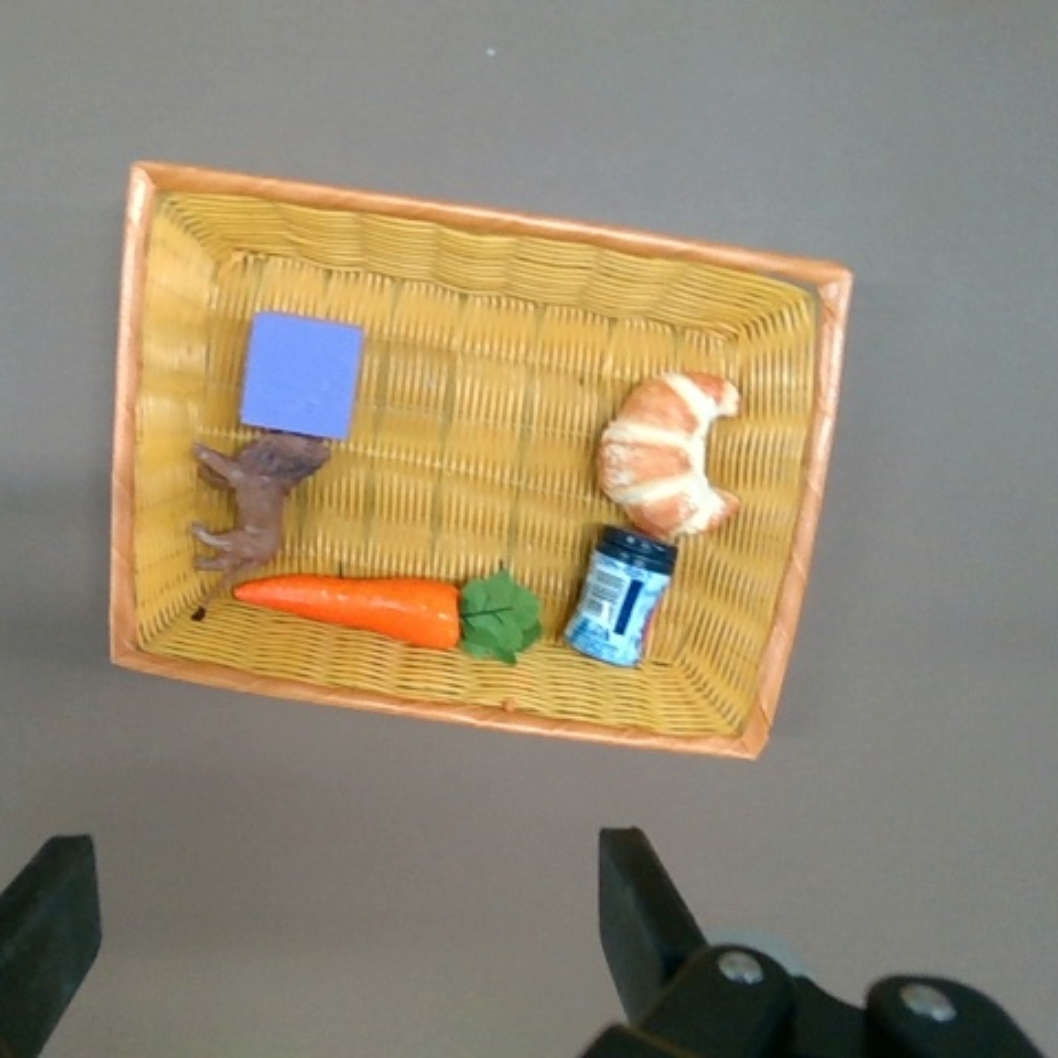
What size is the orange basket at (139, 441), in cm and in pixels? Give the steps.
Real span: about 39.6 cm
Edge pixels: (117, 415), (819, 517)
Span in the image = sqrt((819 - 117)^2 + (517 - 415)^2) = 709 px
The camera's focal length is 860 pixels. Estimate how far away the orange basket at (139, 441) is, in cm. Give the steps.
Distance = focal length * real span / span in the image = 860 * 39.6 / 709 = 48.0 cm
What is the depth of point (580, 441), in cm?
53.0
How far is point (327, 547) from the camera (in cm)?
54.5
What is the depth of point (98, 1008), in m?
0.608
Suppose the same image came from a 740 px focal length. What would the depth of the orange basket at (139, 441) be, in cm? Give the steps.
Distance = focal length * real span / span in the image = 740 * 39.6 / 709 = 41.3 cm
